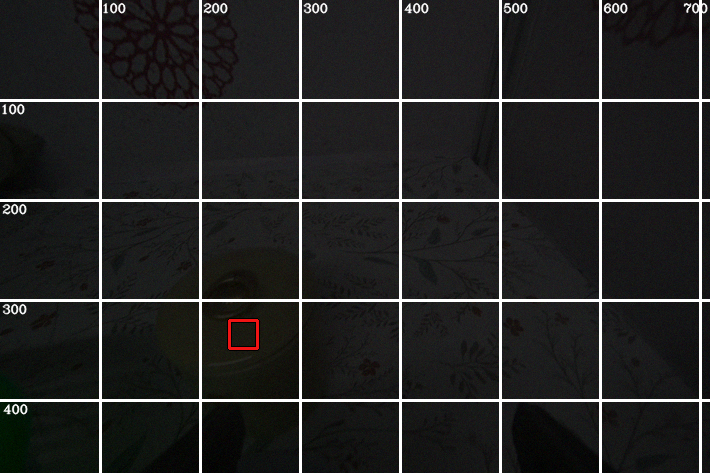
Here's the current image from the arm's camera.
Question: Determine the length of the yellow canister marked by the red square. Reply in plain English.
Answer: Measured end to end, the yellow canister marked by the red square is approximately 11.2 centimeters.

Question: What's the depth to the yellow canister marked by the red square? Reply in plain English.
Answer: The yellow canister marked by the red square has a depth from the camera of 13.9 centimeters.

